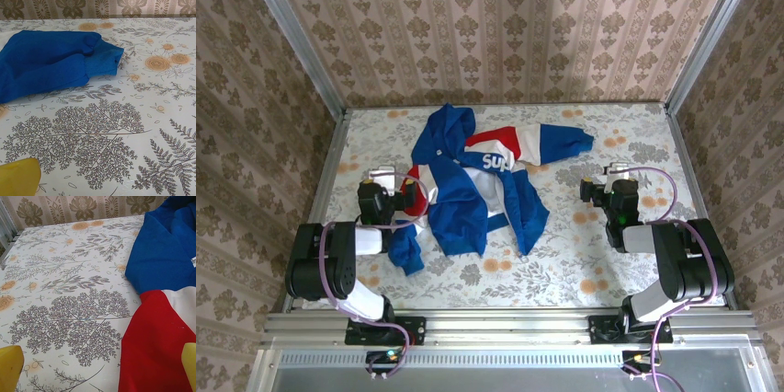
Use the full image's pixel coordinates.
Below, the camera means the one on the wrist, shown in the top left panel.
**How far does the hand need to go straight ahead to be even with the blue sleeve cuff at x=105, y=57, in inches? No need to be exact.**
6 inches

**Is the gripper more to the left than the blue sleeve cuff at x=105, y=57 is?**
no

